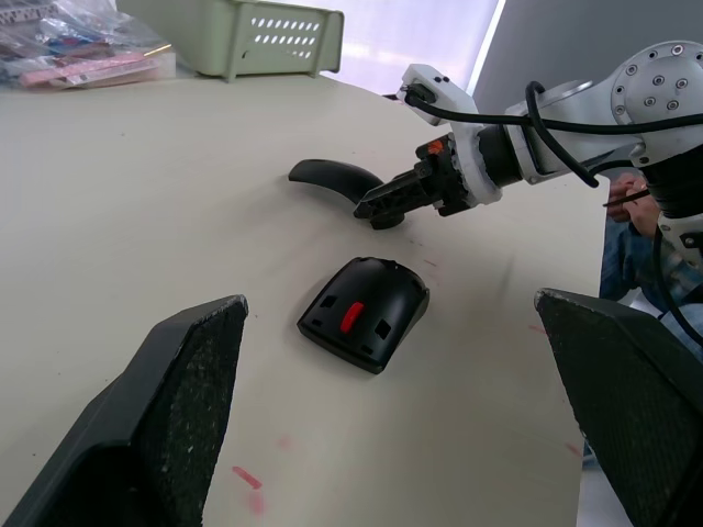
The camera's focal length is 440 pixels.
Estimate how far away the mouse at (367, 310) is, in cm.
26.5
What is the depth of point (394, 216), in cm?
37.4
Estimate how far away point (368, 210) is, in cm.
37.3
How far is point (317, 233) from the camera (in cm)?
35.0
